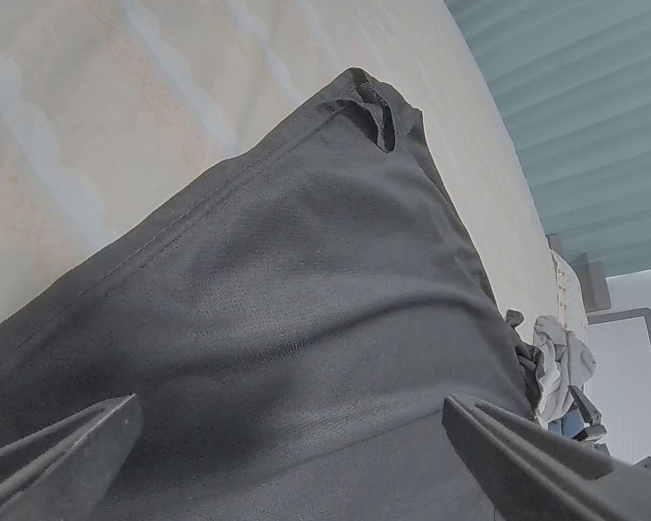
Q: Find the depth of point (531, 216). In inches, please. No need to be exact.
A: 40 inches.
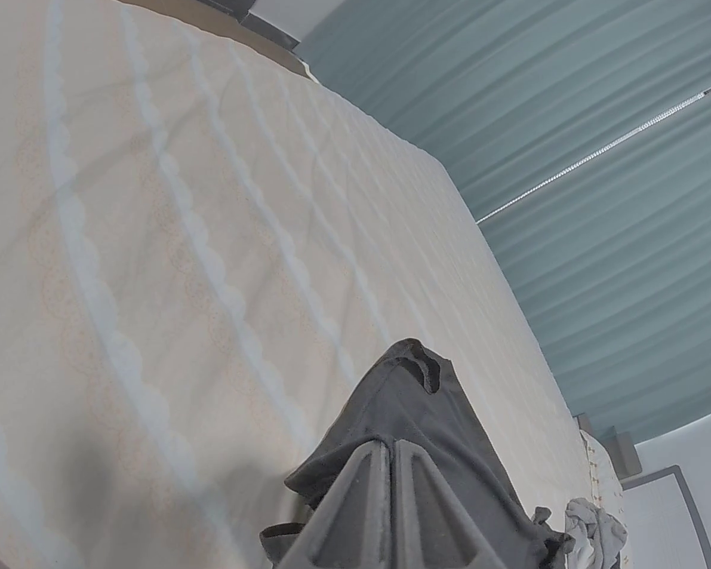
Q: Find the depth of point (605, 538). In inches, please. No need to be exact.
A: 18 inches.
